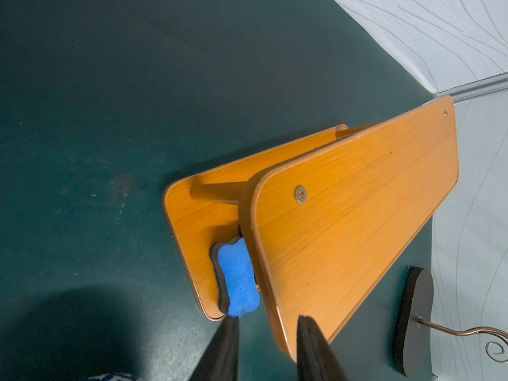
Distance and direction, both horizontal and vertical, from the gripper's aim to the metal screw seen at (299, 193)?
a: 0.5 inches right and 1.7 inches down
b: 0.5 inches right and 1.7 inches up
b
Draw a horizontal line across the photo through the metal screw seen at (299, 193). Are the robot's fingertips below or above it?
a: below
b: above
a
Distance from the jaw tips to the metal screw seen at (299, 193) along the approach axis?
1.2 inches
